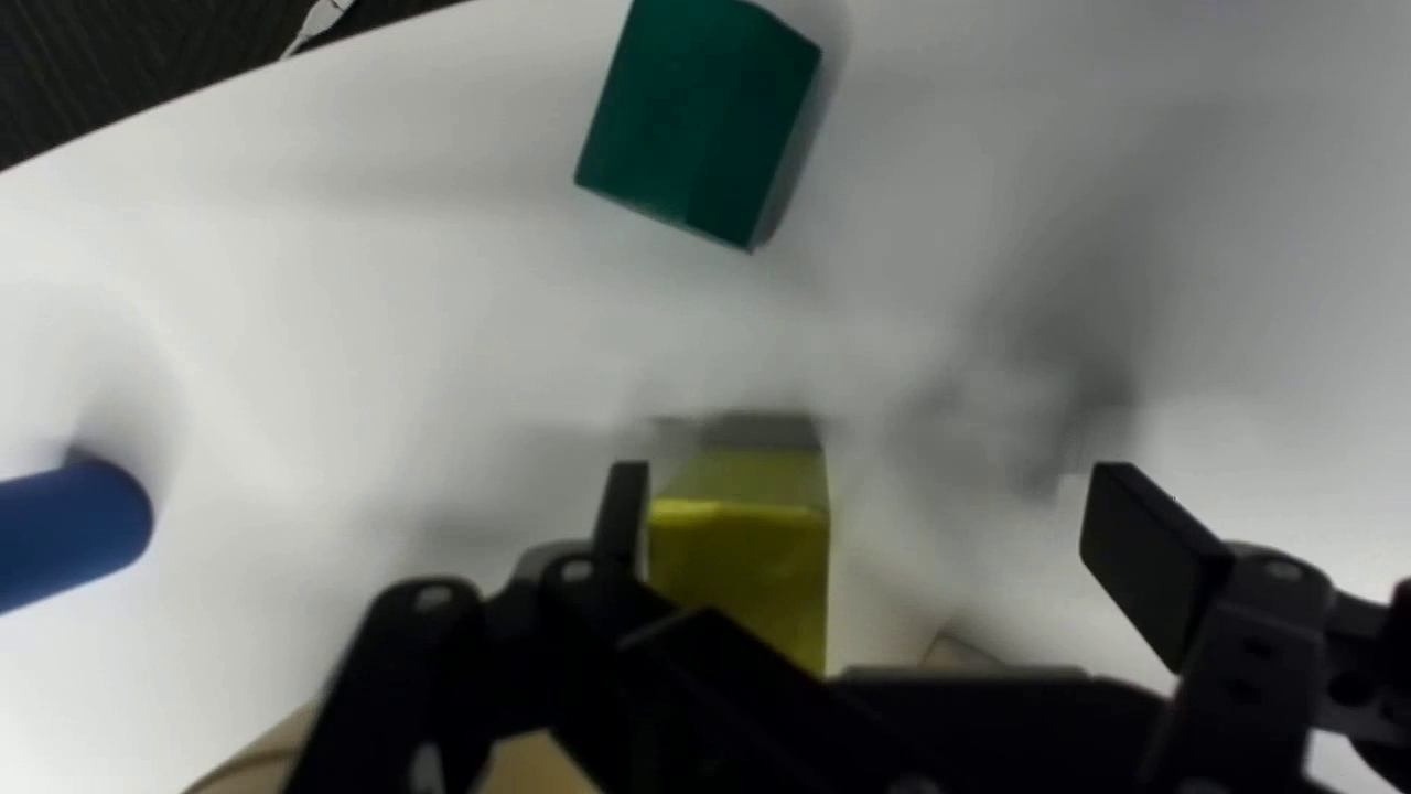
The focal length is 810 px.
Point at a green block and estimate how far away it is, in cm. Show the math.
Location: (712, 70)
Endpoints: (607, 76), (787, 141)
Size in pixels = √((787 − 607)² + (141 − 76)²) = 191 px
Physical size ≈ 3.8 cm
Depth = focal length × physical size / size in pixels = 810 × 3.8 / 191 = 16.1 cm
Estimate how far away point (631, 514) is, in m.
0.13
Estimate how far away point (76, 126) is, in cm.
101.6
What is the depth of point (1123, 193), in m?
0.17
